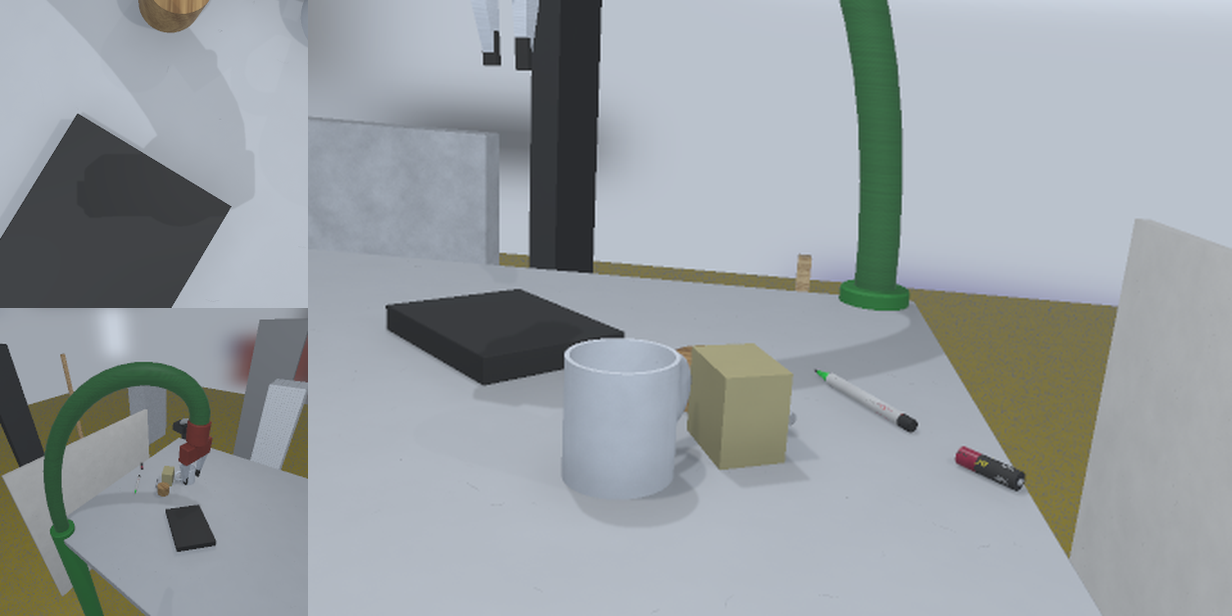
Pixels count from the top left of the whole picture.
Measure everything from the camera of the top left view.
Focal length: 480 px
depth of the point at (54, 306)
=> 361 millimetres
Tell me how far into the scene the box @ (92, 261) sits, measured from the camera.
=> 371 millimetres
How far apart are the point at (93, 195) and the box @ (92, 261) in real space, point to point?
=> 51 millimetres
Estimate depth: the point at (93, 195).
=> 376 millimetres
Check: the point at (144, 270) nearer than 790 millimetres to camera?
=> yes
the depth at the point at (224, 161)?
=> 425 millimetres
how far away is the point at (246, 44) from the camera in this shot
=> 439 millimetres
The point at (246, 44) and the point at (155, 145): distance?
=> 117 millimetres
